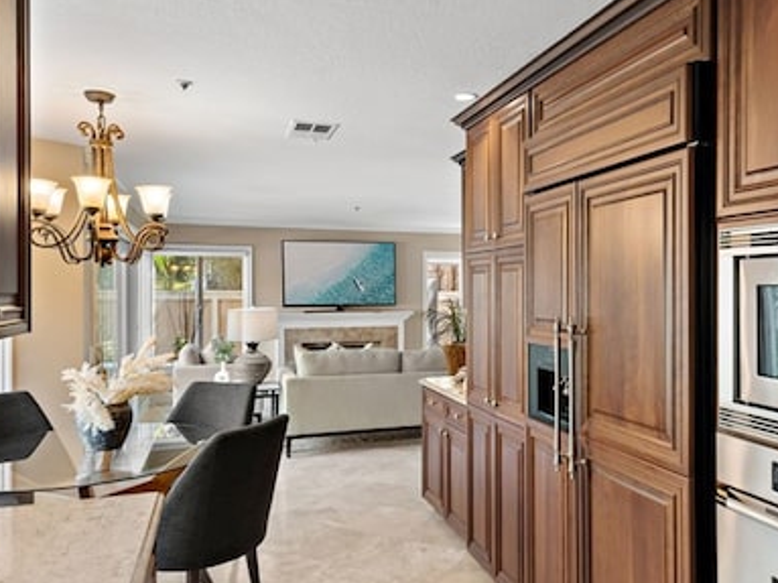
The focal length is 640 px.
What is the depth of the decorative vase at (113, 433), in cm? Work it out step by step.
Endpoints: (82, 428), (131, 428)
Physical size ≈ 21.2 cm
Apparent size = 131 - 82 = 49 px
Distance from the camera = focal length * physical size / apparent size = 640 * 21.2 / 49 = 276.9 cm
